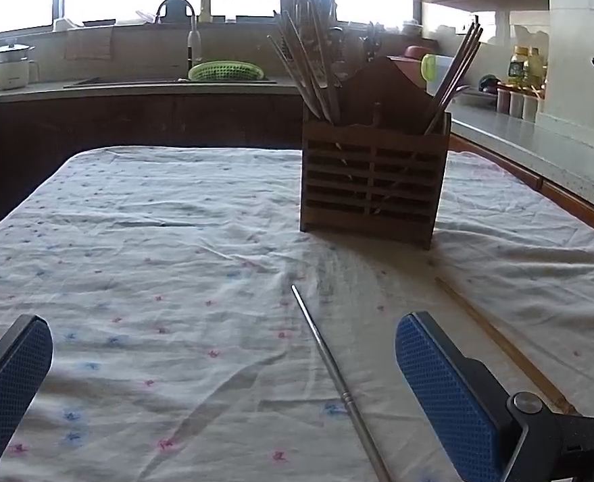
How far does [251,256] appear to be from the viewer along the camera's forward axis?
417 millimetres

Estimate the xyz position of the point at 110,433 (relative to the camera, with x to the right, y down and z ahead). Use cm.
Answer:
(-10.0, 11.3, 20.6)

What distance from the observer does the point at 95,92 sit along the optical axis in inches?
54.23

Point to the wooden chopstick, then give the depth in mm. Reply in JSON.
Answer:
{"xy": [502, 342], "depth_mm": 289}

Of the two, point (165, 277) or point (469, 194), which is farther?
point (469, 194)

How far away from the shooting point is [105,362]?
25.8 cm

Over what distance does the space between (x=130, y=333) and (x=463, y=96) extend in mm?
1484

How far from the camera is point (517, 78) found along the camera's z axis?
1.331 metres

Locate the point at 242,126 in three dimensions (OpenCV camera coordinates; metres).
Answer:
(-0.201, -0.430, 1.537)

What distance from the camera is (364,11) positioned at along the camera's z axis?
1869mm

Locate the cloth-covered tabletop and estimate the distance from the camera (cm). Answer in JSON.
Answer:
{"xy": [151, 248], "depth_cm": 41.0}

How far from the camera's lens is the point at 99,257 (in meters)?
0.381

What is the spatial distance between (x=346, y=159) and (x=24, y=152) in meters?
1.521

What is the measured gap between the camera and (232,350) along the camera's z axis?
290 mm

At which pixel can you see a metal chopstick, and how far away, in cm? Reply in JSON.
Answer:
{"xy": [354, 416], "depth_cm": 24.1}

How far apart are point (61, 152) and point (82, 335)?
144.6 cm

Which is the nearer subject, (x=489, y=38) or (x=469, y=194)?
(x=469, y=194)

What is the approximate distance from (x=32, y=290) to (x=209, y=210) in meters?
0.246

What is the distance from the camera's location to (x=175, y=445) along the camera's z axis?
0.685 feet

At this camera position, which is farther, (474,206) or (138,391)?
(474,206)
